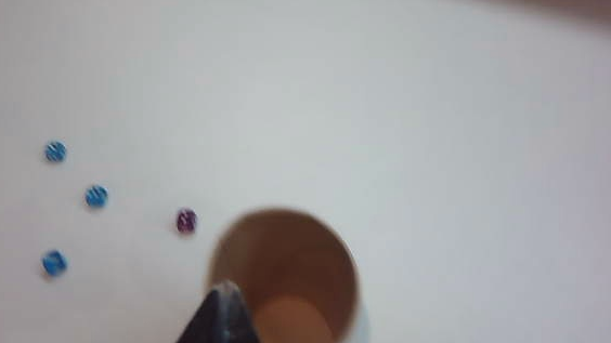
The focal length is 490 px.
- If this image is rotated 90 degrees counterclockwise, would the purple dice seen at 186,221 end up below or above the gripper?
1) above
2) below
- 2)
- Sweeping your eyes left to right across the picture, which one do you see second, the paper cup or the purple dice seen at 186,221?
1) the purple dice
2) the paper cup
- 2)
